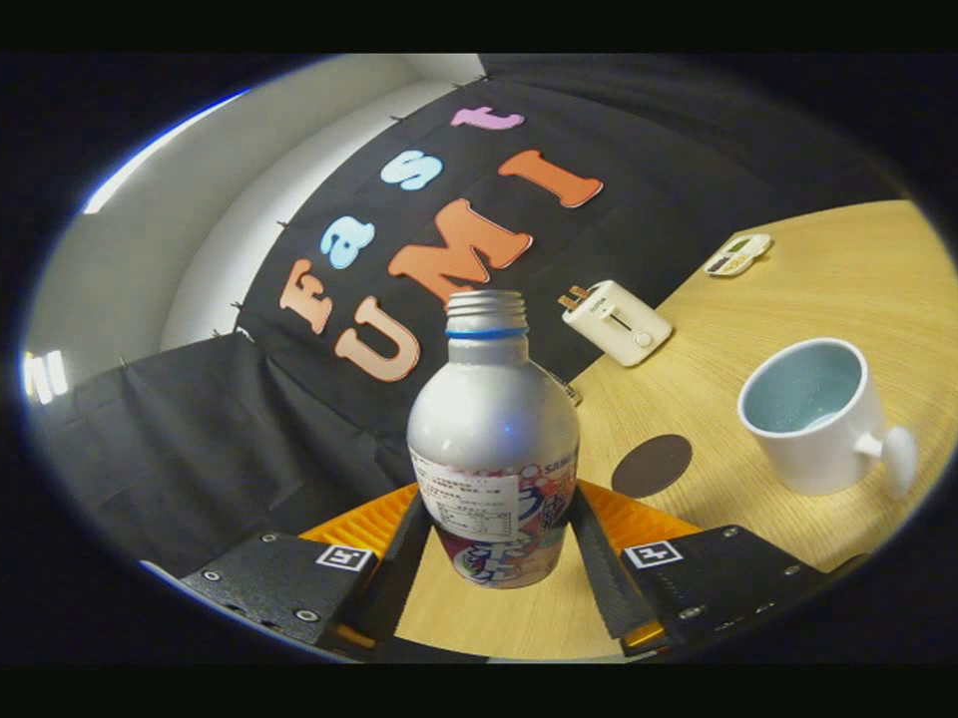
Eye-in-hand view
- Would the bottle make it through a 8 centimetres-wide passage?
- yes
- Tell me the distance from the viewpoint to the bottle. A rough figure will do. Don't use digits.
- nine centimetres
